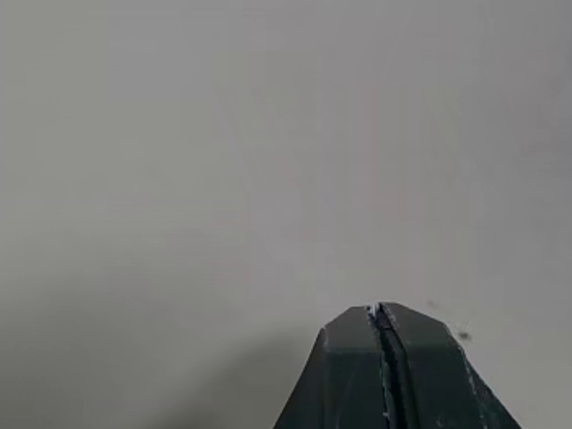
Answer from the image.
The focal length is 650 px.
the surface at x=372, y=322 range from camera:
0.086 m
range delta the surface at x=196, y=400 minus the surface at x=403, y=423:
0.041 m
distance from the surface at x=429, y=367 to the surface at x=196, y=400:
0.049 m
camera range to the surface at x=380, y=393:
0.069 m
